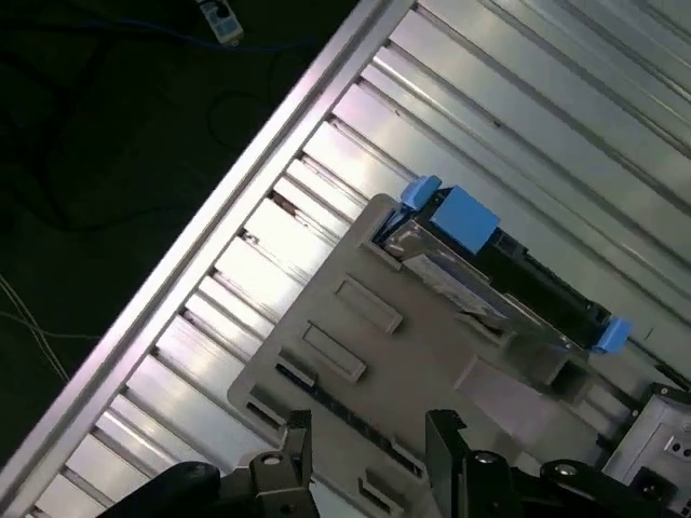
(1) From where this photo was taken, how far away is pixel <618, 383>?
[A] 10cm
[B] 5cm
[C] 35cm
[D] 19cm
Solution: C
(2) Camera distance of pixel <470, 408>?
[A] 74cm
[B] 16cm
[C] 34cm
Solution: C
(3) Tell me the distance from the camera to pixel <119, 250>.
[A] 37cm
[B] 21cm
[C] 118cm
[D] 66cm
Solution: C
(4) How far does the camera sit from pixel <256, 434>?
[A] 35cm
[B] 16cm
Solution: A
(5) Can you measure pixel <470, 408> to pixel <618, 383>?
[A] 57cm
[B] 13cm
[C] 6cm
[D] 27cm
Solution: B
(6) Estimate the camera's range to pixel <545, 263>.
[A] 63cm
[B] 206cm
[C] 114cm
[D] 35cm
Solution: D
(7) How far away does pixel <227, 104> sit from the point where this was shot?
[A] 119cm
[B] 62cm
Solution: A
(8) distance camera pixel <134, 346>
[A] 35cm
[B] 52cm
[C] 116cm
[D] 78cm
Solution: A
